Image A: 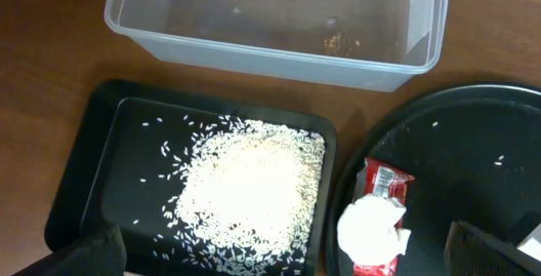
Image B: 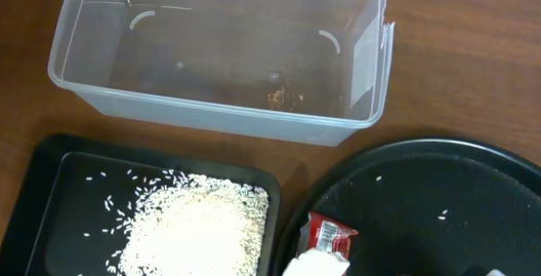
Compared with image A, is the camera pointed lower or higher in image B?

higher

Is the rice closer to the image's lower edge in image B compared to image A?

yes

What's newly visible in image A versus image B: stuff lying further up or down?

down

